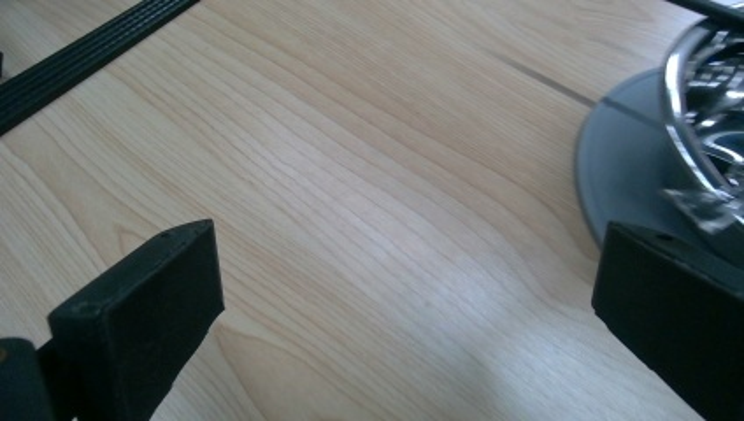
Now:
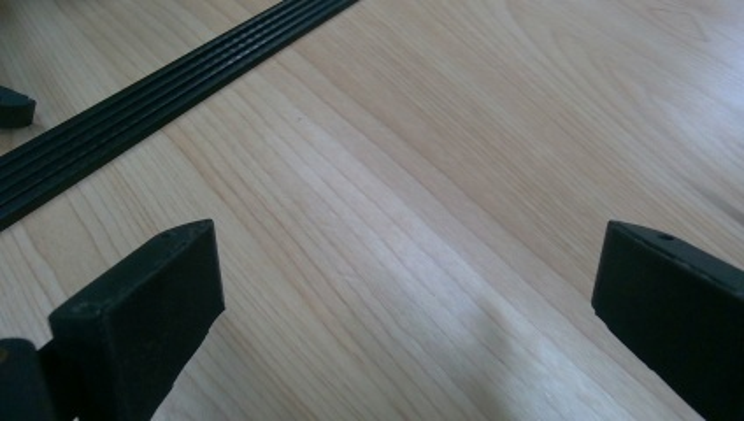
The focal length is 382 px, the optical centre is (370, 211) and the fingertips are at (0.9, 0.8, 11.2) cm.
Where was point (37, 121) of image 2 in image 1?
[5, 75]
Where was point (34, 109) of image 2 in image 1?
[2, 65]
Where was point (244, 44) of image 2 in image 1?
[163, 3]
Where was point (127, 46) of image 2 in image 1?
[72, 17]
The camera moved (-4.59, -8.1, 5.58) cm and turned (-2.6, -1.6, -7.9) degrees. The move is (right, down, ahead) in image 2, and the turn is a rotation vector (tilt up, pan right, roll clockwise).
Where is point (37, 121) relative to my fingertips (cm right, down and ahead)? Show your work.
In image 1: (5, 75)
Lens distortion: small
Without the rotation = (5, 75) rotated by (2.6, 1.6, 7.9) degrees = (41, 11)
Shift in y = 11 - 121 = -110 px
Pixels from centre = 11 - 211 = -200 px
Depth = (focal length · move down - pixels from centre · move ahead) / shift = (382 · (-8.1) - (-200) · 5.58) / (-110) = (-3094.2 - (-1116)) / (-110) = -1978.2 / (-110) = 18.0 cm
Right of the camera ≈ -15.9 cm
Down from the camera ≈ -4.2 cm
From the fingertips = (right, down, depth) - fingertips = (-15.9, -4.2, 18.0) - (0.9, 0.8, 11.2) = (-16.8, -5.0, 6.8) cm
Would closing now pinch that exact spot? no
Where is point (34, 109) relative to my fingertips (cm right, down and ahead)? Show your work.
In image 1: (2, 65)
Lens distortion: small
Without the rotation = (2, 65) rotated by (2.6, 1.6, 7.9) degrees = (39, 0)
Shift in y = 0 - 109 = -109 px
Pixels from centre = 0 - 211 = -211 px
Depth = (focal length · move down - pixels from centre · move ahead) / shift = (382 · (-8.1) - (-211) · 5.58) / (-109) = (-3094.2 - (-1177.38)) / (-109) = -1916.82 / (-109) = 17.6 cm
Right of the camera ≈ -15.7 cm
Down from the camera ≈ -4.7 cm
From the fingertips = (right, down, depth) - fingertips = (-15.7, -4.7, 17.6) - (0.9, 0.8, 11.2) = (-16.6, -5.5, 6.4) cm
Would closing now pinch that exact spot? no
